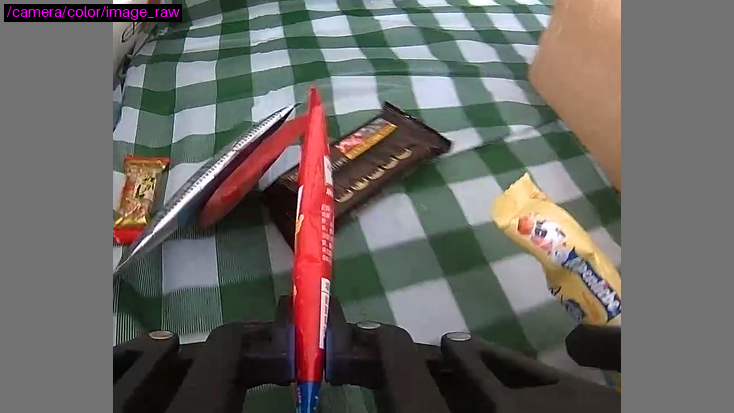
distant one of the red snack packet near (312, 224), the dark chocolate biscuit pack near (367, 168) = The dark chocolate biscuit pack.
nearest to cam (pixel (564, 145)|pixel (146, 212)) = Pixel (146, 212).
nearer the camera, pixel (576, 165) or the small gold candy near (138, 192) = The small gold candy near (138, 192).
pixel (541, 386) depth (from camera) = 7 centimetres.
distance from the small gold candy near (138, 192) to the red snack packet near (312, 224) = 16 centimetres.
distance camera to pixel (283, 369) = 9 centimetres.
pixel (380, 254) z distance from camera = 22 centimetres.
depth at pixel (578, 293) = 15 centimetres.
